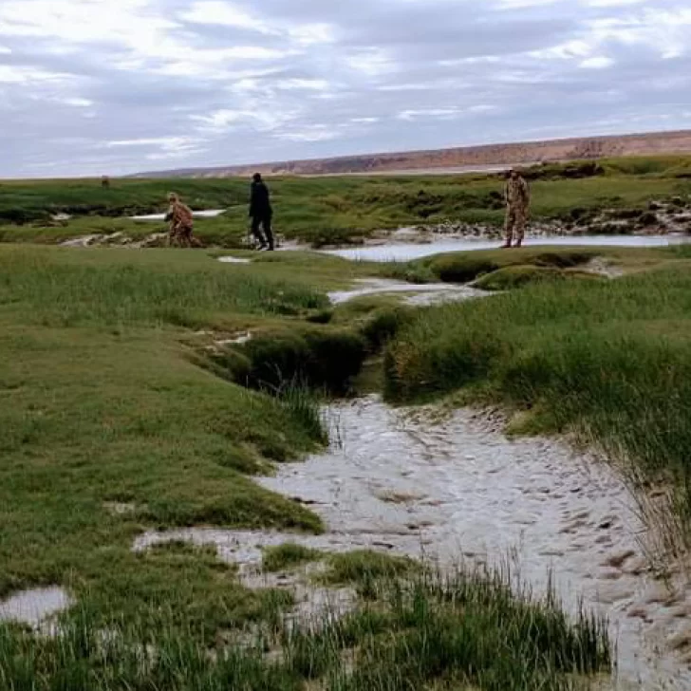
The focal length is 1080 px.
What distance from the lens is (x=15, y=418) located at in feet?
41.3

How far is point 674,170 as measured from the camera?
243ft

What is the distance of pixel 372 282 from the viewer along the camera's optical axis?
27906 millimetres

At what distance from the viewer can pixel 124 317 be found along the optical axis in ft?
64.5

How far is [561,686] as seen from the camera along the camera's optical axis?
6.06 meters

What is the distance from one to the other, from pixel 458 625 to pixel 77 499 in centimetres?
449

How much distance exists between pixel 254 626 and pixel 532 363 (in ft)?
28.2

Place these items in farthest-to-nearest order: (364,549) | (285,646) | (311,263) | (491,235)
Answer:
(491,235) → (311,263) → (364,549) → (285,646)

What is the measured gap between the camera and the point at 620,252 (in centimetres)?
3092

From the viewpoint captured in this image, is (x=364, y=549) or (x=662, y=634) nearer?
(x=662, y=634)

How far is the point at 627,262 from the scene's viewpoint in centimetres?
2923

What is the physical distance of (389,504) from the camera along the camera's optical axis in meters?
11.3

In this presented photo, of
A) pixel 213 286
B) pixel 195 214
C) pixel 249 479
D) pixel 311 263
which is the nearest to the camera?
pixel 249 479

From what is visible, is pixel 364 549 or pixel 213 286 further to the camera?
pixel 213 286

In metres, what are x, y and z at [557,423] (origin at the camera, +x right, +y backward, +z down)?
(2.66, -13.52, 0.98)

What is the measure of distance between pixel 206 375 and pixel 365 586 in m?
8.18

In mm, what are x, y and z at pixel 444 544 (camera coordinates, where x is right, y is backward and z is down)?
(920, -10000, 1844)

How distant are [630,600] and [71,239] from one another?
49.2 m

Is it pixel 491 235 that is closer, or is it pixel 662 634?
pixel 662 634

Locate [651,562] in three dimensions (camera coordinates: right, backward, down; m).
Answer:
(2.49, -8.76, 1.76)

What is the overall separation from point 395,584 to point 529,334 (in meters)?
9.43

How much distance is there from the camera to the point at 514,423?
567 inches

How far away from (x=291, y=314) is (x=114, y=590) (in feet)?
48.5
